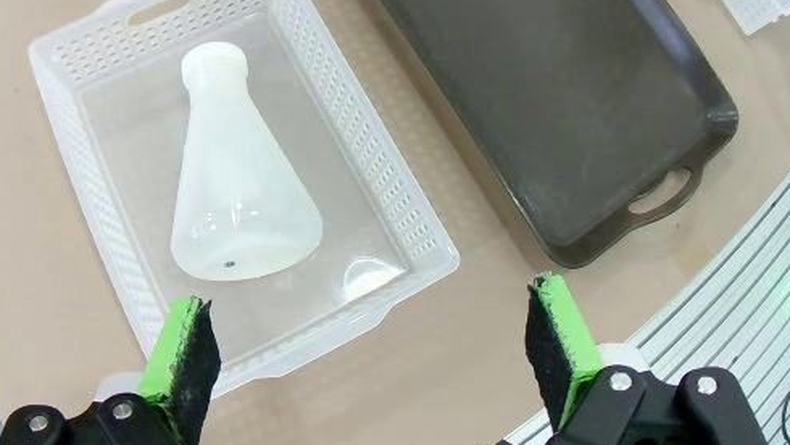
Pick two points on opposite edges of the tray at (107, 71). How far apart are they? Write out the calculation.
Physical size ≈ 21.0 cm
Opposite edges: (97, 241), (366, 98)
Size in the image = sqrt((366 - 97)^2 + (241 - 98)^2) = 305 px
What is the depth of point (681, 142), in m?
0.519
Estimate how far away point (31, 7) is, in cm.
48.8
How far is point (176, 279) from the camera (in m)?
0.427
